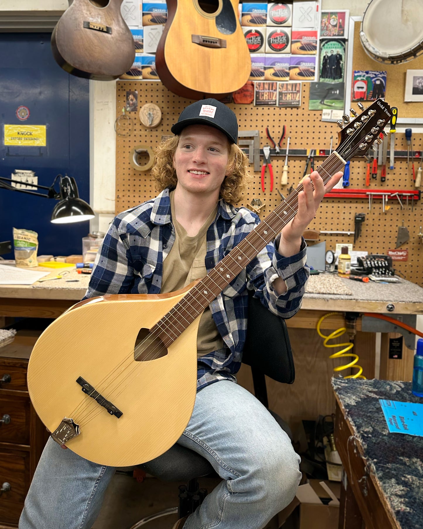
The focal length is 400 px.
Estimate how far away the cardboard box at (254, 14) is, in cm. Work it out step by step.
Edges: (241, 14), (267, 14)
Real size parallel to the image plane ≈ 13.5 cm
Size in pixels = 267 − 241 = 26 px
Depth = focal length × real size ÷ size in pixels = 400 × 13.5 ÷ 26 = 207.7 cm
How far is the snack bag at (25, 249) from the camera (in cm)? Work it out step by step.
Edges: (25, 229), (25, 266)
Real size parallel to the image plane ≈ 19.6 cm
Size in pixels = 266 − 229 = 37 px
Depth = focal length × real size ÷ size in pixels = 400 × 19.6 ÷ 37 = 211.9 cm
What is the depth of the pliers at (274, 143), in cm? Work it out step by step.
Edges: (285, 125), (276, 153)
Real size parallel to the image plane ≈ 15.8 cm
Size in pixels = √((285 − 276)² + (153 − 125)²) = 29 px
Depth = focal length × real size ÷ size in pixels = 400 × 15.8 ÷ 29 = 217.9 cm
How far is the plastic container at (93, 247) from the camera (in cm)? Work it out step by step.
Edges: (96, 231), (84, 264)
Real size parallel to the image plane ≈ 18.7 cm
Size in pixels = √((96 − 84)² + (264 − 231)²) = 35 px
Depth = focal length × real size ÷ size in pixels = 400 × 18.7 ÷ 35 = 213.7 cm
